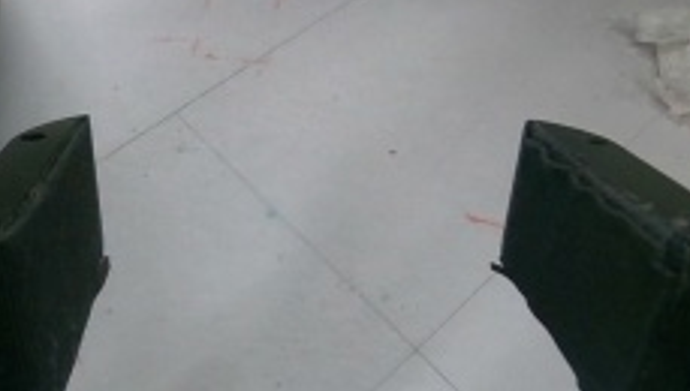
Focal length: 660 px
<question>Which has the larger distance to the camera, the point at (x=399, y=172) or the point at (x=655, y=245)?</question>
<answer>the point at (x=399, y=172)</answer>
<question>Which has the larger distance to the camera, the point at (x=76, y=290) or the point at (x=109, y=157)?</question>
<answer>the point at (x=109, y=157)</answer>
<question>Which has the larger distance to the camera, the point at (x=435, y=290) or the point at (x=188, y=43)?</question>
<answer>the point at (x=188, y=43)</answer>
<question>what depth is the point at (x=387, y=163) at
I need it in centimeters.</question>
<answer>about 18.6 cm</answer>
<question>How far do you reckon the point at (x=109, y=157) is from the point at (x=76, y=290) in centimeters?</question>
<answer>about 8.7 cm</answer>
